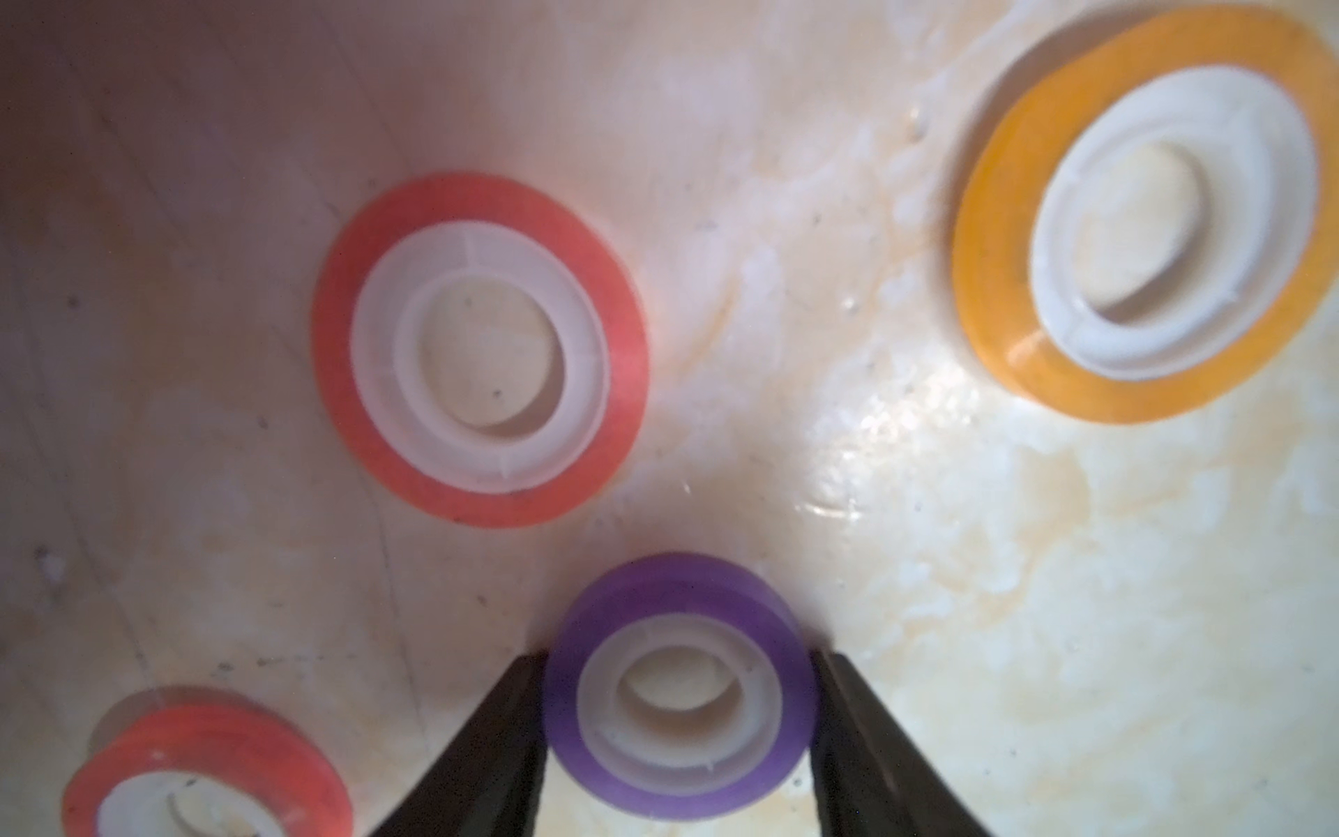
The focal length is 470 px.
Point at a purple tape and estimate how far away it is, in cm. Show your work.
Location: (676, 582)
Edge pixels: (544, 686), (816, 686)
Size in the image = 816 - 544 = 272 px
Real size: about 4.9 cm
Distance from the camera = focal length * real size / size in the image = 470 * 4.9 / 272 = 8.5 cm
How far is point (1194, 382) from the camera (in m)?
0.077
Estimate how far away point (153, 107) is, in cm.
6.9
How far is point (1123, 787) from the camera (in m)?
0.106
